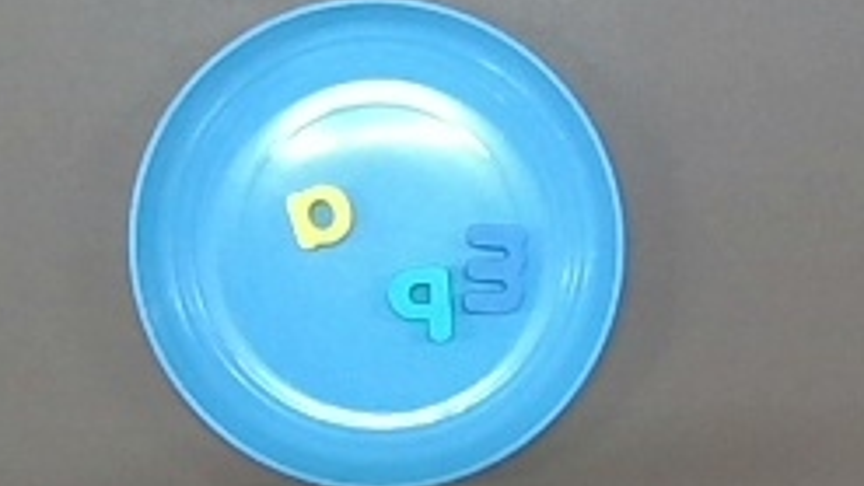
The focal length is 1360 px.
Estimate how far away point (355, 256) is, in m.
0.562
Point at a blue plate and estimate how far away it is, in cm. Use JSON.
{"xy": [232, 312], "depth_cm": 56.2}
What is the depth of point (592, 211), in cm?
55.1
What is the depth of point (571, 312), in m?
0.560
